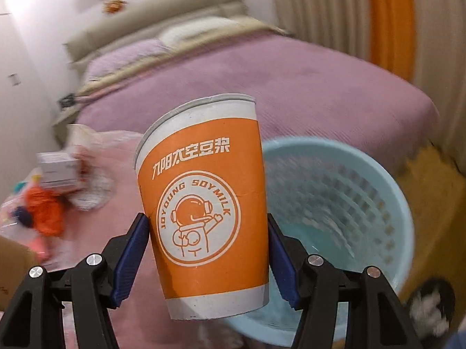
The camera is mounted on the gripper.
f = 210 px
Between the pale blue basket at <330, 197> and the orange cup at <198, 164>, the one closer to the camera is the orange cup.
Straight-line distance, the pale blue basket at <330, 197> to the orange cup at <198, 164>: 0.294 meters.
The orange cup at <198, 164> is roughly 0.063 meters across.
